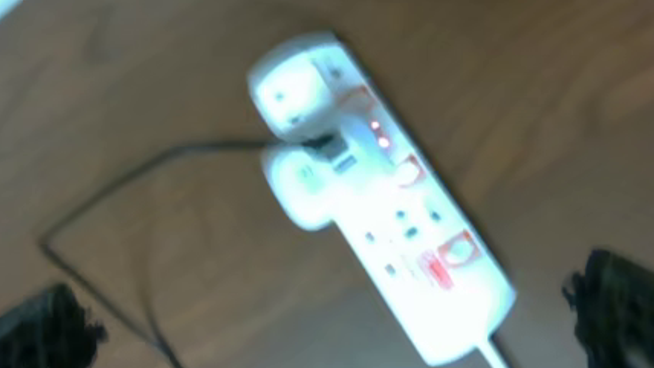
The white adapter at pixel <358, 184> lies ahead of the gripper tips, along the gripper axis, by 165 mm.
The sideways correction needed to align the end effector with the white adapter at pixel <358, 184> is 25 mm right.
